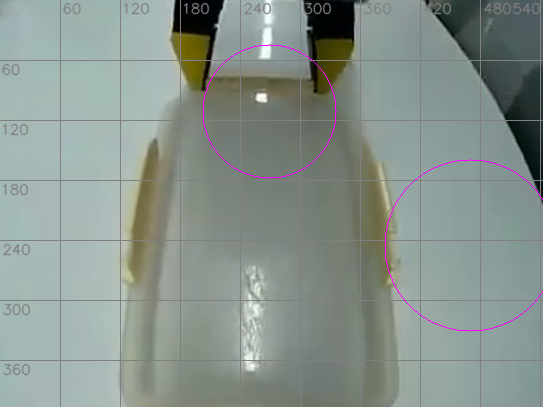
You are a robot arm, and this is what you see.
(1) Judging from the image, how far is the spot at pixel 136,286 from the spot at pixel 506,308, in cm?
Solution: 18.2 cm.
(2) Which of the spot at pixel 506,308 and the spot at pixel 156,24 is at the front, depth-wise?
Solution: The spot at pixel 506,308.
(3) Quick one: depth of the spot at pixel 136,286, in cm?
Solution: 13.0 cm.
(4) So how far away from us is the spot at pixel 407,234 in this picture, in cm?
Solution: 16.0 cm.
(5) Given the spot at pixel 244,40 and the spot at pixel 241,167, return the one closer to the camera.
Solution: The spot at pixel 241,167.
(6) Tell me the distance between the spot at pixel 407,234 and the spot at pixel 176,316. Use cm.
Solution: 11.5 cm.
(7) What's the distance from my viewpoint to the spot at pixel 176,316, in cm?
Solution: 12.3 cm.
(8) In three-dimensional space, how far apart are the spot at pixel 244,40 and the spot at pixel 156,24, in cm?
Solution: 9.1 cm.
